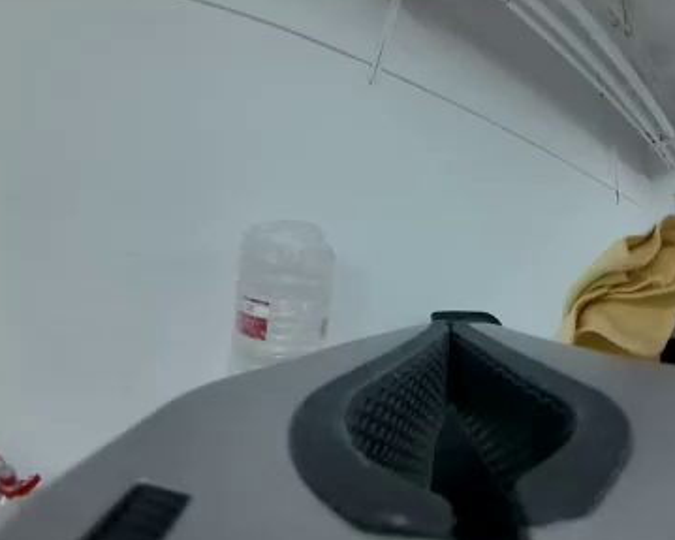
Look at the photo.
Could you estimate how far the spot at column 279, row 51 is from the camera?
roughly 90.9 cm

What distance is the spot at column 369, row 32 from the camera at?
roughly 98.8 cm

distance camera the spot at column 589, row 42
roughly 85.4 cm

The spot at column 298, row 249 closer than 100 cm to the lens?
yes

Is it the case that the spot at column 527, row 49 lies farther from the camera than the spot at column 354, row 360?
yes

